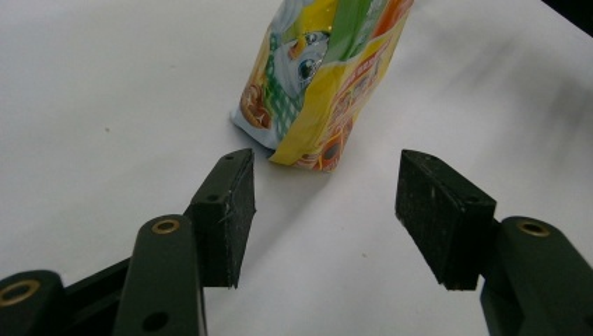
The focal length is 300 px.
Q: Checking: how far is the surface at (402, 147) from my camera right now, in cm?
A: 23.4
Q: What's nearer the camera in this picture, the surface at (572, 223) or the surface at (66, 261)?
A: surface at (66, 261)
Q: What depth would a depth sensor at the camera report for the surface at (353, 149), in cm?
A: 21.9
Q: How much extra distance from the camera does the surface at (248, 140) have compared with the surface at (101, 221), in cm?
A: 4.6
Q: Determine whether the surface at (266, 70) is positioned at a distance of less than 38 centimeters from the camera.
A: yes
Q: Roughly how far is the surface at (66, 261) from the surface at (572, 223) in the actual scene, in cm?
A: 35.5
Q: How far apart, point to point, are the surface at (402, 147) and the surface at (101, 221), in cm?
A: 20.2
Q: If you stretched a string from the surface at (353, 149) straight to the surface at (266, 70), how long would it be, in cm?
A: 9.0
